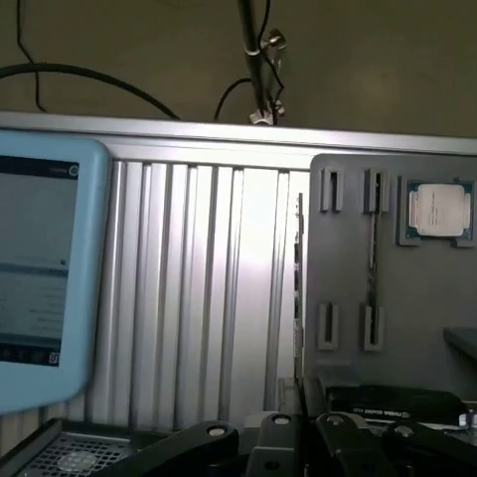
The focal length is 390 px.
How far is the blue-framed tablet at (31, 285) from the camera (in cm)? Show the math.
Physical span ≈ 21.6 cm
Edges: (31, 133), (31, 406)
Span in pixels = 406 - 133 = 273 px
Depth = focal length × physical span / span in pixels = 390 × 21.6 / 273 = 30.9 cm
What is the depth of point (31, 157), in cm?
30.8
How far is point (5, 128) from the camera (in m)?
0.34
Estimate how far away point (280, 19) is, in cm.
118.6
